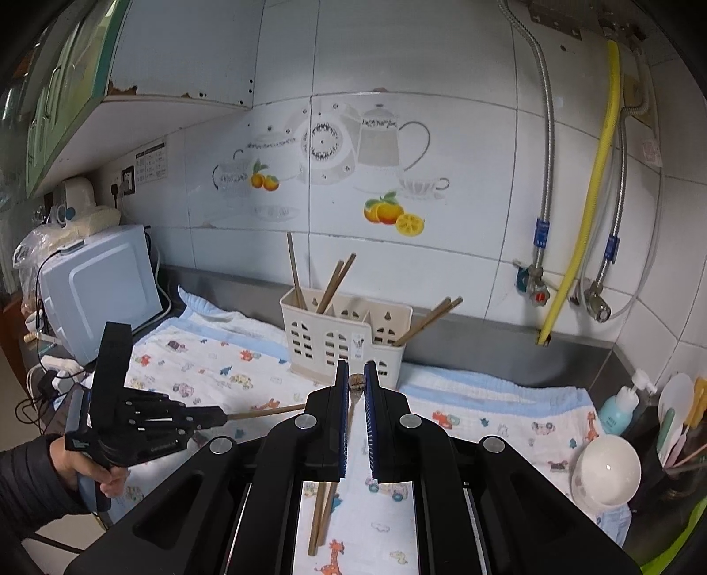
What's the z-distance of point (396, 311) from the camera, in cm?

Approximately 41.2 centimeters.

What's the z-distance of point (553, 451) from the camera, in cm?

Approximately 29.3 centimeters.

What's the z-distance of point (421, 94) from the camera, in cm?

Approximately 31.5 centimeters.

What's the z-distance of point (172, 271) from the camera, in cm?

Approximately 61.8 centimeters.

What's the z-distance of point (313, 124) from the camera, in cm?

Approximately 38.4 centimeters.

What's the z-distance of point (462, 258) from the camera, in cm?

Approximately 41.3 centimeters.

